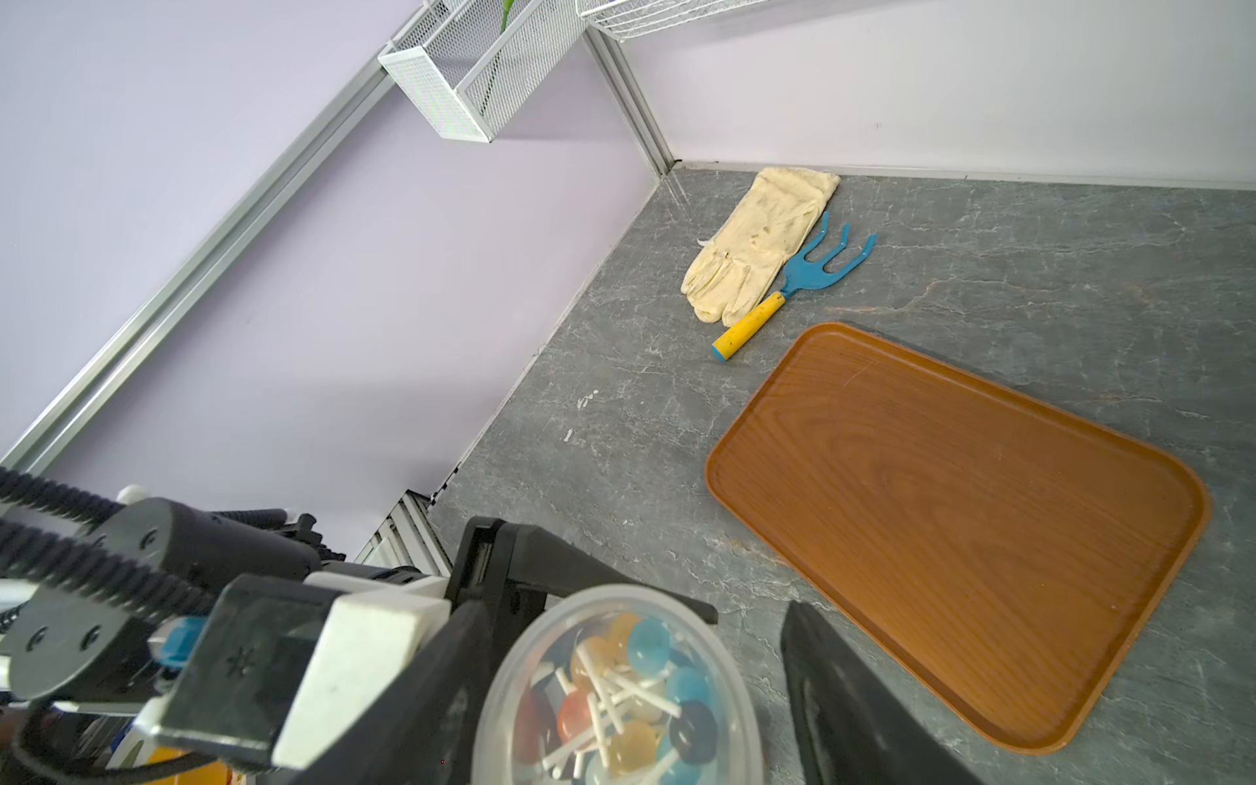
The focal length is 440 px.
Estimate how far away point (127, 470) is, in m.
0.505
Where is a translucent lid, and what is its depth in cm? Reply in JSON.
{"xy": [617, 647], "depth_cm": 10.5}
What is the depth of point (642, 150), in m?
0.814
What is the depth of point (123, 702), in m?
0.129
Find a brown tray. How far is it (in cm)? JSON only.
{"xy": [996, 532], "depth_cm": 33.3}
